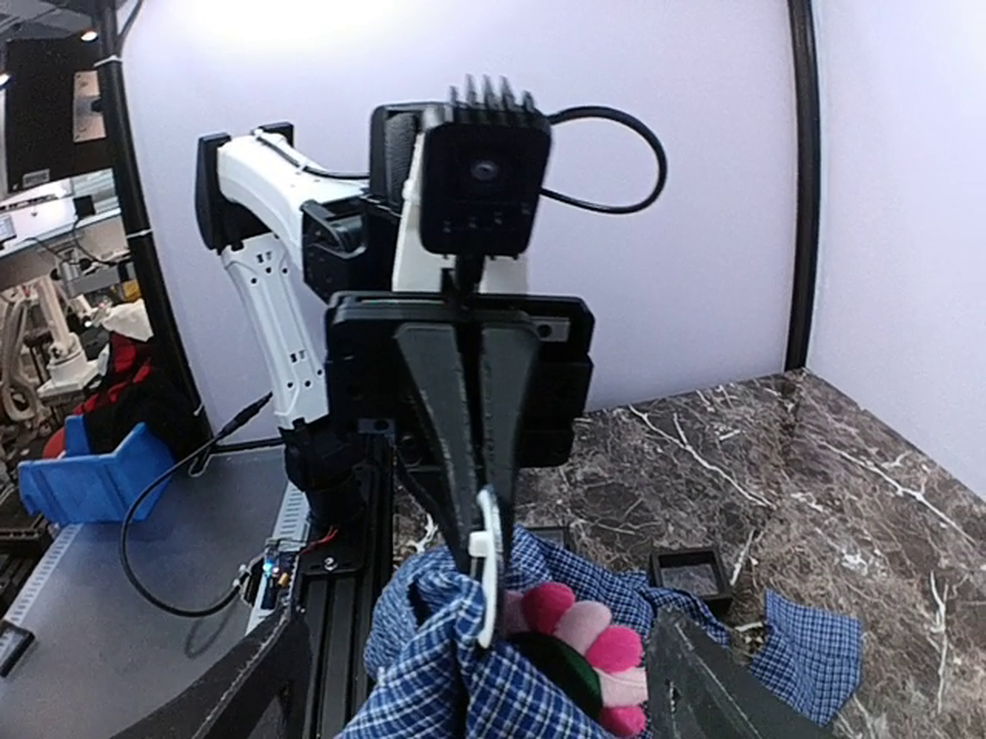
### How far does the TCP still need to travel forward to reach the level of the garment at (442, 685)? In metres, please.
approx. 0.014 metres

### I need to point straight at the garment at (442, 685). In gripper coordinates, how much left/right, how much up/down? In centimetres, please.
left: 1.0 centimetres / down: 4.3 centimetres

